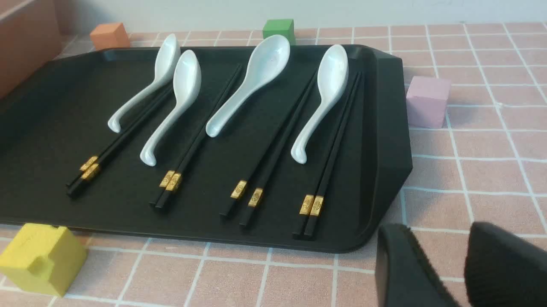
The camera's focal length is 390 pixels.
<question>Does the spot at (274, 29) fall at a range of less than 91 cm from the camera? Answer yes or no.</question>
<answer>yes</answer>
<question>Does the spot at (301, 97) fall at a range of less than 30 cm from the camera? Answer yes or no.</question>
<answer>no</answer>
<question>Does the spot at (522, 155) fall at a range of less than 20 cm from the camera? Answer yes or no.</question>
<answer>no</answer>
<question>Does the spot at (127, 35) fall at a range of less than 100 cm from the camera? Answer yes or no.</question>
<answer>yes</answer>
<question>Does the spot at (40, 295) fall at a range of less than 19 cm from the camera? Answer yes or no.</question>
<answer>no</answer>
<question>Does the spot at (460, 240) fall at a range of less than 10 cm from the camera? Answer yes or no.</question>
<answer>no</answer>
